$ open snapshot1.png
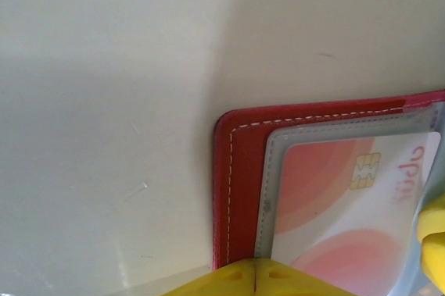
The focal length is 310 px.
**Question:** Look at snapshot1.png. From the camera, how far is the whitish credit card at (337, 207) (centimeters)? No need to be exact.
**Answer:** 10

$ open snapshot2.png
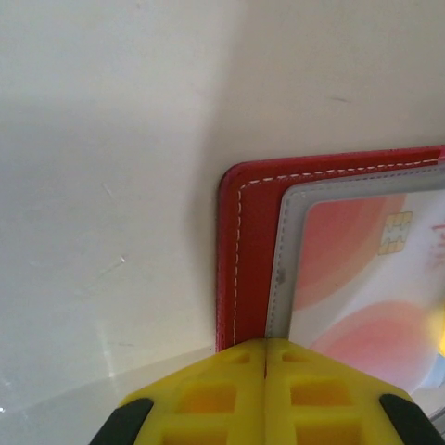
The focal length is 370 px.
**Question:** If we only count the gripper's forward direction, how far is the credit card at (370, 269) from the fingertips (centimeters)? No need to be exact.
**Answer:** 1

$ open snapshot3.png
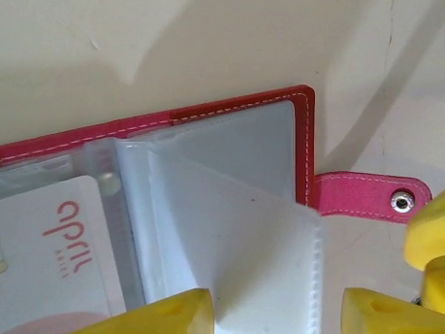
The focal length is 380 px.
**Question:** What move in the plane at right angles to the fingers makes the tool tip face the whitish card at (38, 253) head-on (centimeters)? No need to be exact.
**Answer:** 6 left, 1 up

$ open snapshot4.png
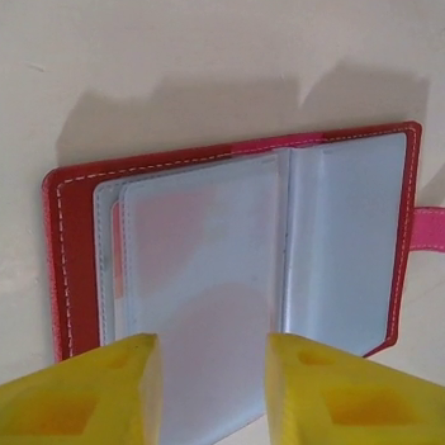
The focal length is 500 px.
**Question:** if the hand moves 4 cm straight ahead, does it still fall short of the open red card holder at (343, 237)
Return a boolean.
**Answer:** True

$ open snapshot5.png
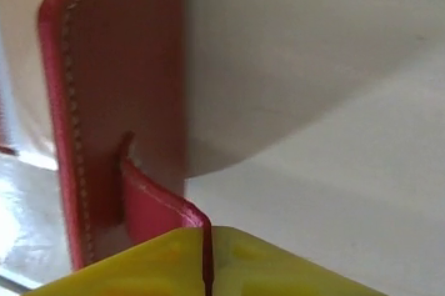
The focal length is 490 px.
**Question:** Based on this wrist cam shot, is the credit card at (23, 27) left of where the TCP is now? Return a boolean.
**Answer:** True

